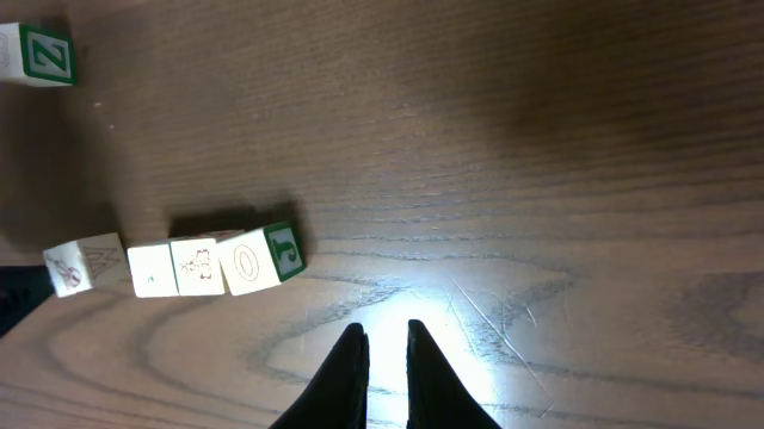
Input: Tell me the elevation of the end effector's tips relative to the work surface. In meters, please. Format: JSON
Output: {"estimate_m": 0.110}
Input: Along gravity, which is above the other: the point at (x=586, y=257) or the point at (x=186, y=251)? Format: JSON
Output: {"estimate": "point at (x=186, y=251)"}
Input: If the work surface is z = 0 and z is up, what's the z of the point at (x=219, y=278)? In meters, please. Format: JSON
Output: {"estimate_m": 0.029}
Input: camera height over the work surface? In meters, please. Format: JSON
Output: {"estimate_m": 0.196}
